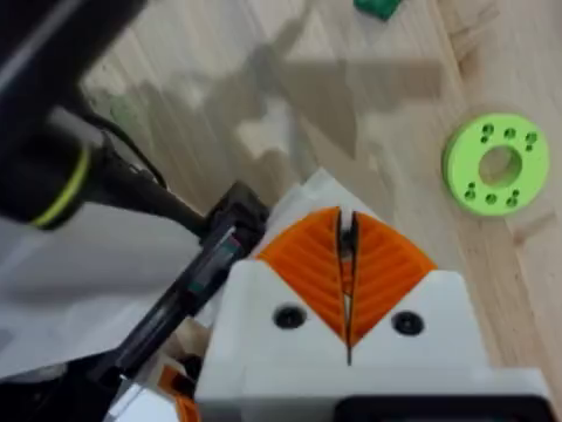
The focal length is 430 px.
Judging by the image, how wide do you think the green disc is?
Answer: About 8.9 centimeters
